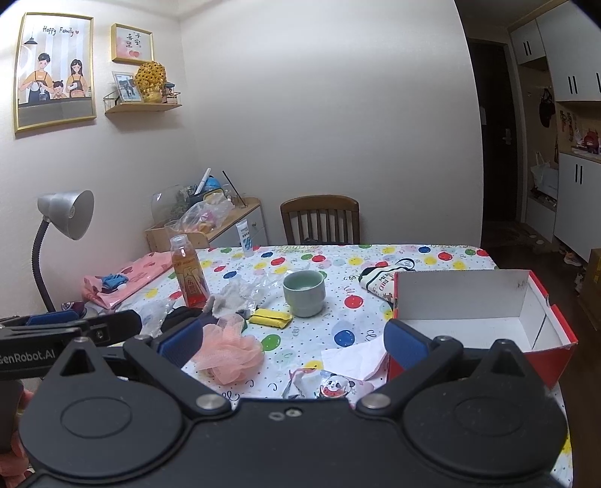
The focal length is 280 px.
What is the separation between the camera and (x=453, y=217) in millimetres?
1373

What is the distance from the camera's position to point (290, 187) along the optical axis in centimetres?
155.9

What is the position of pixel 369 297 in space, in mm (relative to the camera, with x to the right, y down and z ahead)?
(169, 94, 615)

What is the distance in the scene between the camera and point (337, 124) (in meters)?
1.35

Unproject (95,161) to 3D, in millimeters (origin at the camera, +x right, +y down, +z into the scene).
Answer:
(-821, -389, 894)

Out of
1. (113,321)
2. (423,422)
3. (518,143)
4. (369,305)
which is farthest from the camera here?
(518,143)

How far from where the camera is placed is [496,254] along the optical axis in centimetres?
207.8

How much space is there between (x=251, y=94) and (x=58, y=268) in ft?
4.28

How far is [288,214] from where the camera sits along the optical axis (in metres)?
1.58

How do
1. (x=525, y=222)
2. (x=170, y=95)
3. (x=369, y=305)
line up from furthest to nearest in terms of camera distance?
(x=525, y=222) > (x=170, y=95) > (x=369, y=305)

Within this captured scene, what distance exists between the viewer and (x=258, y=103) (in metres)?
1.39

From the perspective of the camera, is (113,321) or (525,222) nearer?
(113,321)

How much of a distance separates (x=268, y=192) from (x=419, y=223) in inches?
34.65

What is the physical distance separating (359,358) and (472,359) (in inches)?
15.74

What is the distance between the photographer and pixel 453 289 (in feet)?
1.50

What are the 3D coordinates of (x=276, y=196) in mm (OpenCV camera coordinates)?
(-107, -347, 1603)

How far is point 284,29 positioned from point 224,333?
156.4 centimetres

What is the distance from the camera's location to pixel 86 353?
0.07 metres

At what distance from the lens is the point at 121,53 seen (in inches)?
33.89

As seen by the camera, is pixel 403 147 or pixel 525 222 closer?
pixel 403 147

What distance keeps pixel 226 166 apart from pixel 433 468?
1720 mm

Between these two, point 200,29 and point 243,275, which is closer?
point 243,275

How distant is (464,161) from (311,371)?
1.39m
